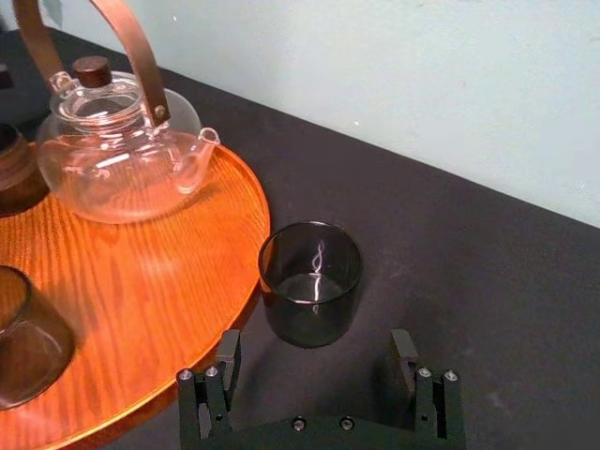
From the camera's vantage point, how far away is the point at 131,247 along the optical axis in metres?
0.312

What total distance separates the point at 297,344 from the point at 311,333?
0.068ft

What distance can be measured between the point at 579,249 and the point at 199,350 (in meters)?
0.319

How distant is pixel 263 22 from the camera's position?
41.8 cm

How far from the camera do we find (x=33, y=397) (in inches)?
8.81

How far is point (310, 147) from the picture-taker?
1.375ft

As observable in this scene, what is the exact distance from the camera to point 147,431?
21.6 cm

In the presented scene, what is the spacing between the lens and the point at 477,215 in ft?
1.118

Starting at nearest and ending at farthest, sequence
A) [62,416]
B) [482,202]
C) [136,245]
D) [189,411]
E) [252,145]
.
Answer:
[189,411]
[62,416]
[136,245]
[482,202]
[252,145]

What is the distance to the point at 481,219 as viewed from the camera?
0.337 m

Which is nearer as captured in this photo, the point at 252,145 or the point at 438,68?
the point at 438,68

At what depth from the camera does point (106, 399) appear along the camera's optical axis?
224 mm

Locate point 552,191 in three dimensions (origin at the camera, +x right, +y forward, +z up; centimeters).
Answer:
(23.4, 34.2, 3.7)

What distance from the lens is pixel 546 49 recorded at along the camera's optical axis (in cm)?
28.1

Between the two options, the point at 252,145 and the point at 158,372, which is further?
the point at 252,145

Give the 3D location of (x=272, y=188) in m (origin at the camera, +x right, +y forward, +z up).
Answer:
(-0.030, 0.369, 0.042)

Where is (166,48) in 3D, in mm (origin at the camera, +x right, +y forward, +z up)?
(-203, 547, 273)

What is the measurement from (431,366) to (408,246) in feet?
0.345

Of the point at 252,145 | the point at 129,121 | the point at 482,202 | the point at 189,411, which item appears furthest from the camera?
the point at 252,145

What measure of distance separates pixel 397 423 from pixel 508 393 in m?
0.074

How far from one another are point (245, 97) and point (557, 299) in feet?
1.409

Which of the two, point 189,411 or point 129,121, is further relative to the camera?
point 129,121

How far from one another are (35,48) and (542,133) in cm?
42.9
